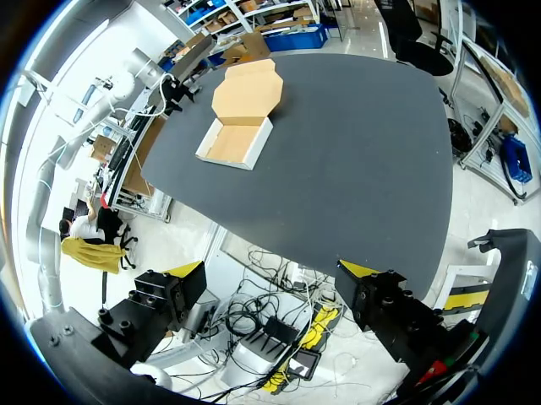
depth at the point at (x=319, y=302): 88.9 centimetres.
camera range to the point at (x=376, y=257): 27.0 centimetres.
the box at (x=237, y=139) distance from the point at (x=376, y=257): 45.6 centimetres.
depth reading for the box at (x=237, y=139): 48.6 centimetres.
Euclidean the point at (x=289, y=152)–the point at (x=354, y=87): 28.3 centimetres.
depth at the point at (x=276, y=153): 41.6 centimetres.
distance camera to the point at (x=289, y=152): 40.4 centimetres.
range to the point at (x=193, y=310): 88.4 centimetres.
